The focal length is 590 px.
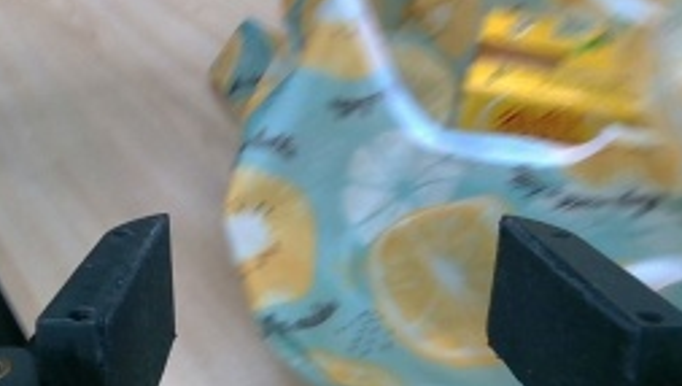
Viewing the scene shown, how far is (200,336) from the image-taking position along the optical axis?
235 millimetres

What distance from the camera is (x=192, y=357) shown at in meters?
0.228

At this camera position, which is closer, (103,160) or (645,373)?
(645,373)

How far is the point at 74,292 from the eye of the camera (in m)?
0.072

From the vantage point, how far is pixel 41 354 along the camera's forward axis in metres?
0.065

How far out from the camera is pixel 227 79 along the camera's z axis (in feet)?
1.049

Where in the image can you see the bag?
(440, 260)

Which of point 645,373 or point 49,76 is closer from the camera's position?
point 645,373

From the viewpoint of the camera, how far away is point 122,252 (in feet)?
0.274

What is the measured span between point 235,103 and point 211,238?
0.089m

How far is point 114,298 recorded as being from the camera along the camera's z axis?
2.78 inches

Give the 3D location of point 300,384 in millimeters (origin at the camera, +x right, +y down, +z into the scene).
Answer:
(-16, 73, 219)

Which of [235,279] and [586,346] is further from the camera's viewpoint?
[235,279]

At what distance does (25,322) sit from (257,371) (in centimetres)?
10.7

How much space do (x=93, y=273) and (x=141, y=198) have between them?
0.719 ft

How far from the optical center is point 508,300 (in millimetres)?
100

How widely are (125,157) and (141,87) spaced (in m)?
0.059

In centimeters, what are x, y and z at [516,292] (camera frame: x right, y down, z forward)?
(2.8, 1.6, 9.7)
